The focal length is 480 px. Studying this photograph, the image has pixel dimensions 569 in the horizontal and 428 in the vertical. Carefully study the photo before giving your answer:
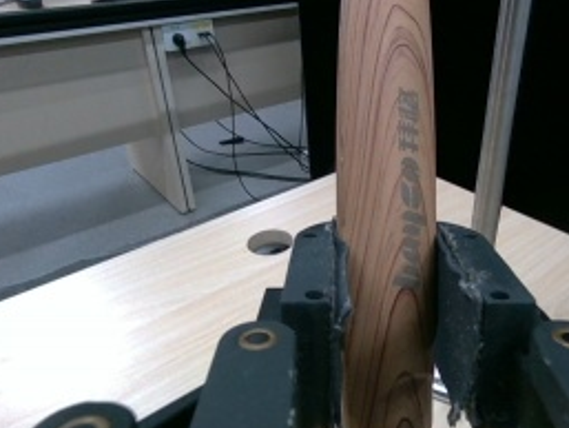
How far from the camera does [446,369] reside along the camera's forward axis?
0.294 ft

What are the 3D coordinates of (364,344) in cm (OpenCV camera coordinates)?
(1.7, 2.7, 9.7)

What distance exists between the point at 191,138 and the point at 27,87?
104.5 centimetres

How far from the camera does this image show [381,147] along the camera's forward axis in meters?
0.10

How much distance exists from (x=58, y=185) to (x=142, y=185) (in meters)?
0.37

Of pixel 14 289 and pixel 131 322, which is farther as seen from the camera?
pixel 14 289

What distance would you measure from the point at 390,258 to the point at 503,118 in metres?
0.28

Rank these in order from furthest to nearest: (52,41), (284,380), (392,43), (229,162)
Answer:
(229,162), (52,41), (392,43), (284,380)

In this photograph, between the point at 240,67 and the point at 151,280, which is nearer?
the point at 151,280

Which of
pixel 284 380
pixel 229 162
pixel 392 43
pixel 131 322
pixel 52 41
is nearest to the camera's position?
pixel 284 380

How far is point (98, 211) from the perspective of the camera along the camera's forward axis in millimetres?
2003

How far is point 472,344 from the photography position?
76mm

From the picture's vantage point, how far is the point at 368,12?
0.10 meters

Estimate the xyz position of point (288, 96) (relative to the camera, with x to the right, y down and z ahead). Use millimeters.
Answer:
(25, -476, 1982)

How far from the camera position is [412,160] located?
96 millimetres

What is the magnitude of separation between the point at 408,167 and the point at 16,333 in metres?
0.46

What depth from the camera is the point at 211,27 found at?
1671 mm

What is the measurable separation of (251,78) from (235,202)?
49.2cm

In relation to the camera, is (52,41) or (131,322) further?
(52,41)

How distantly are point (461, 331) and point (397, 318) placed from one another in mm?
16

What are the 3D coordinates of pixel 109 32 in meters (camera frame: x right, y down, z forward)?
(-0.524, -0.552, 1.558)

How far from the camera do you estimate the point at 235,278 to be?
1.647 feet

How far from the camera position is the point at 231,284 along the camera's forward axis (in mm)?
494
